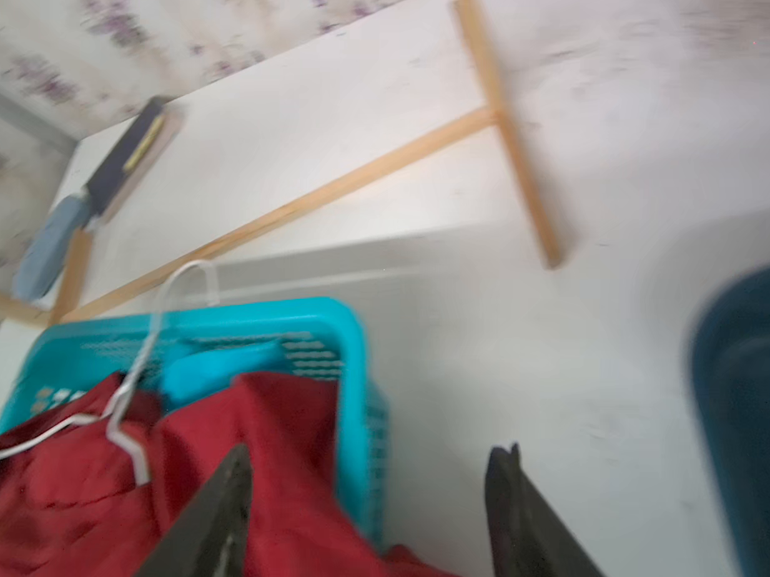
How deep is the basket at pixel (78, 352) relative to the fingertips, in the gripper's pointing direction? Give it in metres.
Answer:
0.230 metres
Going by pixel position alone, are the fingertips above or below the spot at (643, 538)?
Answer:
above
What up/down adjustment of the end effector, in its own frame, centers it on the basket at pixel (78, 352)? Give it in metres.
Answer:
down 0.174 metres
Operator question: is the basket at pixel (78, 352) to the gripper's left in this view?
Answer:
yes
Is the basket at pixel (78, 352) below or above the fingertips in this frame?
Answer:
above
